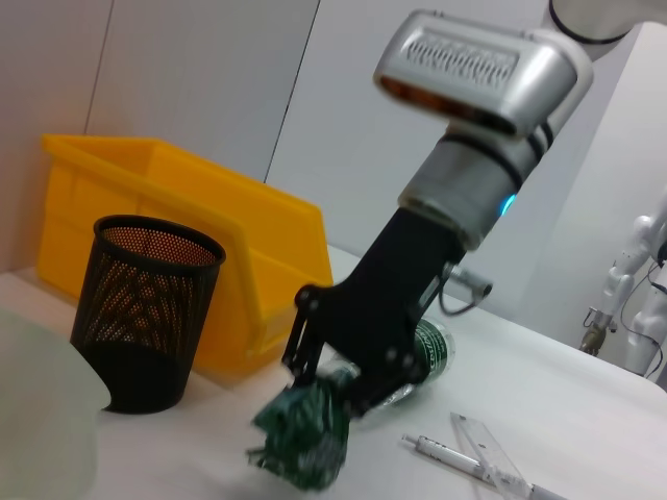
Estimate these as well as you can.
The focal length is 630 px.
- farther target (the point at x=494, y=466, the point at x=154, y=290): the point at x=494, y=466
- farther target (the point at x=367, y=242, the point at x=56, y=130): the point at x=367, y=242
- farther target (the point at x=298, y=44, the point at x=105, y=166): the point at x=298, y=44
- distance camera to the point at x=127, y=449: 361 mm
